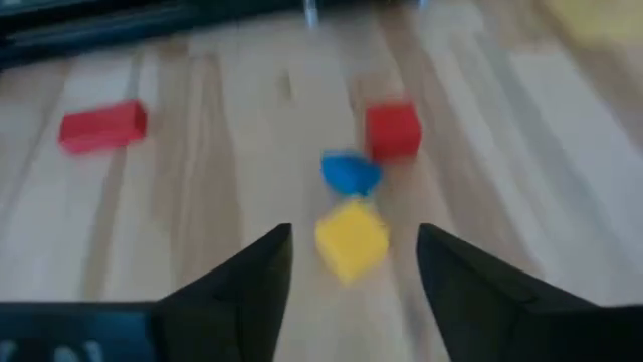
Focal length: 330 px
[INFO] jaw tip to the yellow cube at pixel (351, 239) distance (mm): 61
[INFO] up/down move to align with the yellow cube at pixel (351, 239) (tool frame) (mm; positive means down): 31
